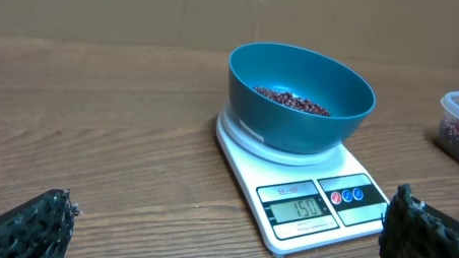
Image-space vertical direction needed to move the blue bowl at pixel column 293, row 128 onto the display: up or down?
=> Down
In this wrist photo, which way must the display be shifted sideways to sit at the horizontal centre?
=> Left
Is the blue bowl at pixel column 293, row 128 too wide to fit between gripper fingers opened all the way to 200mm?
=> No
